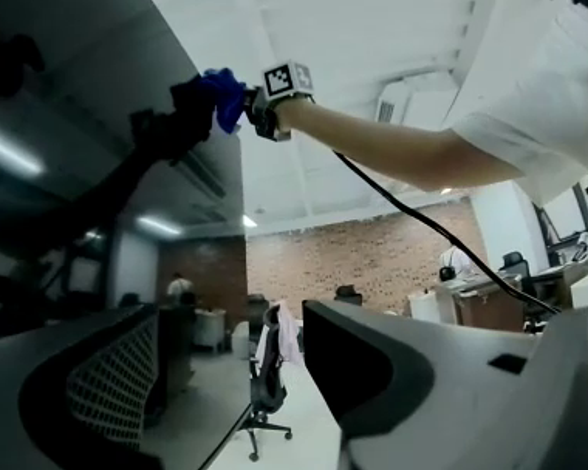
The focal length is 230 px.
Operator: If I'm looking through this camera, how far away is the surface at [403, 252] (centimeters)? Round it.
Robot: approximately 410 centimeters
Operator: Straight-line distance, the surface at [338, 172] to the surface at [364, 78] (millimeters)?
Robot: approximately 1562 millimeters
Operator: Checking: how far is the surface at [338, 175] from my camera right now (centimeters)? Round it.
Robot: approximately 331 centimeters
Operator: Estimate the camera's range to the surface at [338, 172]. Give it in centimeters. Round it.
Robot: approximately 321 centimeters
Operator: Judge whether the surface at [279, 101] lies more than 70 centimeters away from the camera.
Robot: no
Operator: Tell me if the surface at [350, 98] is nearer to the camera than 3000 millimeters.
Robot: yes
